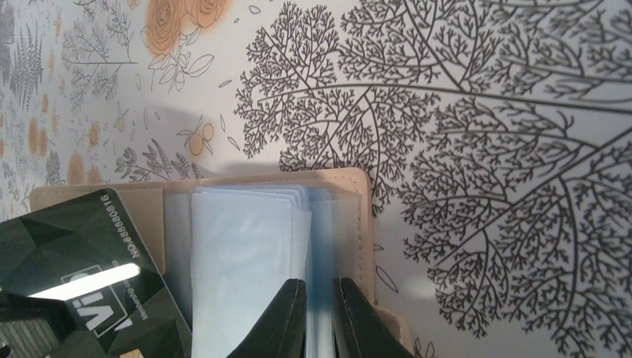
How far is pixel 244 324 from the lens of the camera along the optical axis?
0.117 metres

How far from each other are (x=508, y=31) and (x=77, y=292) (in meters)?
0.170

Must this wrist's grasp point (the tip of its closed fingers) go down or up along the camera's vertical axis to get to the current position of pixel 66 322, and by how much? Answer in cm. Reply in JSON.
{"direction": "down", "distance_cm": 2.2}

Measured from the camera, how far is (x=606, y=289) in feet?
0.209

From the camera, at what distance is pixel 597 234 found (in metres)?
0.065

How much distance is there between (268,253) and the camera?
11.0 cm

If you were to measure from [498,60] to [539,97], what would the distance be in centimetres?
1.3

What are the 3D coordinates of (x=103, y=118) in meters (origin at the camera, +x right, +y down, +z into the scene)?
(-0.151, -0.045, 0.224)

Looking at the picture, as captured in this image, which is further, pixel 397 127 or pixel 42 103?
pixel 42 103

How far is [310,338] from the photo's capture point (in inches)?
3.87

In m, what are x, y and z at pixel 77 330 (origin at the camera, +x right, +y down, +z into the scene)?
(-0.097, 0.060, 0.128)

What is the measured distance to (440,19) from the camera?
83mm

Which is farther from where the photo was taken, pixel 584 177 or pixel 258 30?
pixel 258 30

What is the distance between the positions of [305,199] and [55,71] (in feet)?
1.059

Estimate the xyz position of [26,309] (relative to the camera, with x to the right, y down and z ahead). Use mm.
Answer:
(-112, 49, 122)

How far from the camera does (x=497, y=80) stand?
0.075 meters

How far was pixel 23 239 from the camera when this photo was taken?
121mm

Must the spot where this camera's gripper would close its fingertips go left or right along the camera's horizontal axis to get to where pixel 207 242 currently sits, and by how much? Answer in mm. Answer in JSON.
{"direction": "left", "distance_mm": 46}

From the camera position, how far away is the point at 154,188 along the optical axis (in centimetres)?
15.3

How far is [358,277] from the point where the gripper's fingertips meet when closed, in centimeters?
1.2

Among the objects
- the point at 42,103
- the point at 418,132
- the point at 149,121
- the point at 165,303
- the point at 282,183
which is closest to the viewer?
the point at 418,132

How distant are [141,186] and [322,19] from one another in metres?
0.112

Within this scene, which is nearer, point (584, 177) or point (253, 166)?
point (584, 177)

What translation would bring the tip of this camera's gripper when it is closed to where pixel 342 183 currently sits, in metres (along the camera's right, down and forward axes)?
(0.006, -0.034, 0.004)

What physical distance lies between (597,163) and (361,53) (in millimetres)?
65

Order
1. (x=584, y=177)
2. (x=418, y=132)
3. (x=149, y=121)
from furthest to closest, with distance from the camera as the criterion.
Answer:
(x=149, y=121)
(x=418, y=132)
(x=584, y=177)
